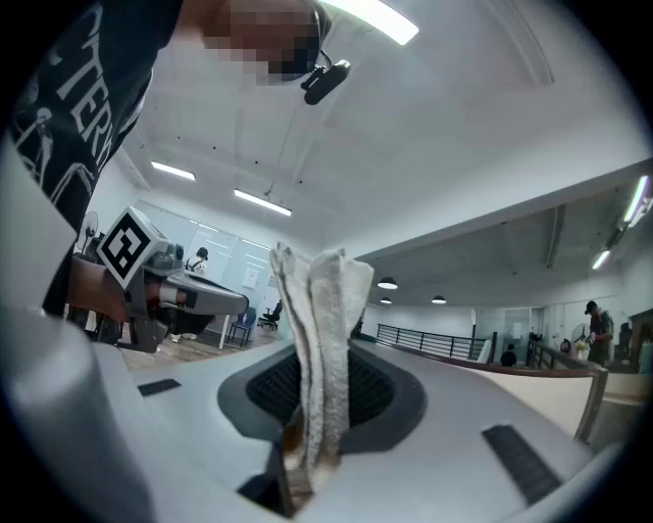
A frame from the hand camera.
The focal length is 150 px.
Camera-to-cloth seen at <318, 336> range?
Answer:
Roughly 0.09 meters
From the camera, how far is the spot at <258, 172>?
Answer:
Roughly 2.98 meters
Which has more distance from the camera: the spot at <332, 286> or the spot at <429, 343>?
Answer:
The spot at <429, 343>
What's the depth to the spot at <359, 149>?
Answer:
Roughly 2.26 meters
